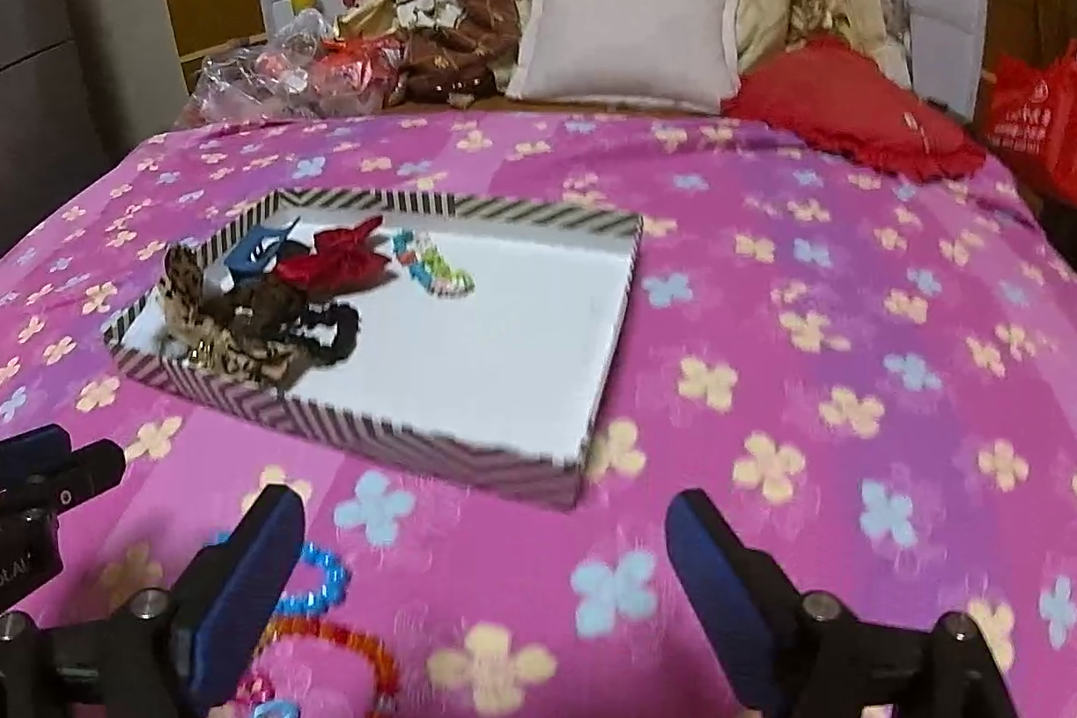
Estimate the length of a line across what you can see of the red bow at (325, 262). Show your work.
Real size ≈ 7.0 cm
Edge pixels: (277, 276), (371, 250)
Size in pixels = √((371 − 277)² + (276 − 250)²) = 98 px
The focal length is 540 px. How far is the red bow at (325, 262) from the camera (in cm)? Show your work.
Distance from the camera = focal length × real size / size in pixels = 540 × 7.0 / 98 = 38.6 cm
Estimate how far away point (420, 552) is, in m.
0.220
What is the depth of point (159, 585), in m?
0.208
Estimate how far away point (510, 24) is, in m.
0.871
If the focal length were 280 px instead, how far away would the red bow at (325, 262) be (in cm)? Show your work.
Distance from the camera = focal length × real size / size in pixels = 280 × 7.0 / 98 = 20.0 cm
